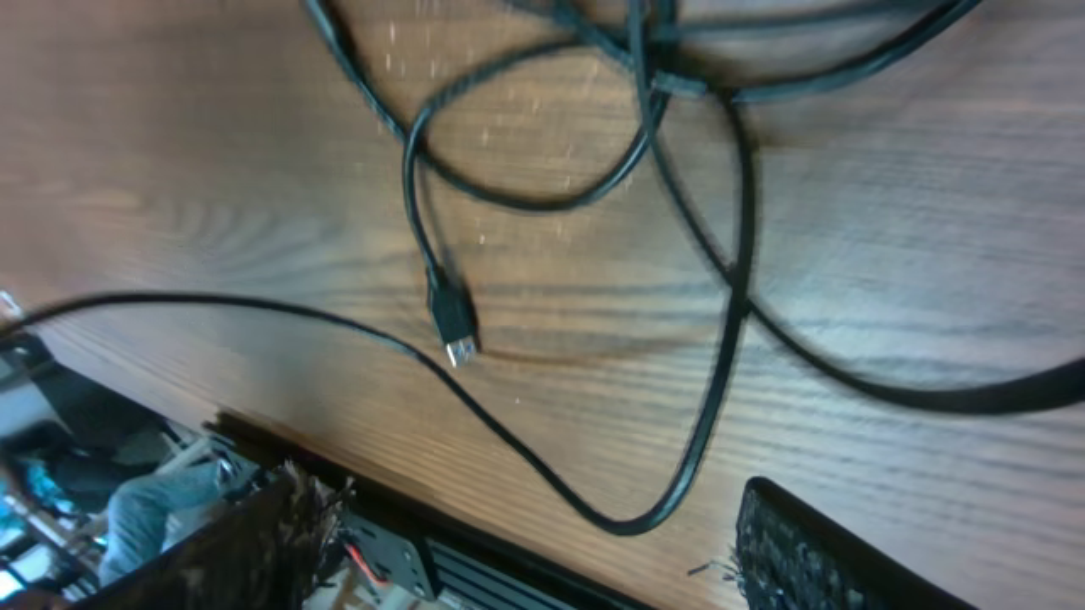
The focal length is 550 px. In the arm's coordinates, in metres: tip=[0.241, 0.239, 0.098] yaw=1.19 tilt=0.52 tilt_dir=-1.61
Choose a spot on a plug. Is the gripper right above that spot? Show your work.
Plug: at (450, 299)
Going straight down, the gripper lands at: (702, 245)
Error right in the picture: about -0.100 m
Error up in the picture: about -0.050 m
Picture right, in the arm's axes = (cos(yaw), sin(yaw)) = (cos(1.19), sin(1.19)) = (0.372, 0.928)
Picture up, in the arm's axes = (-sin(yaw), cos(yaw)) = (-0.928, 0.372)
Move = error right * picture right + error up * picture up = -0.100 * (0.372, 0.928) + (-0.050) * (-0.928, 0.372) = (0.009, -0.111) m
New position = tip + move = (0.241, 0.239) + (0.009, -0.111) = (0.250, 0.128) m
Distance to move = sqrt(0.009^2 + (-0.111)^2) = 0.111 m
Lined up (within 0.02 m)? 0.111 >= 0.02, so no
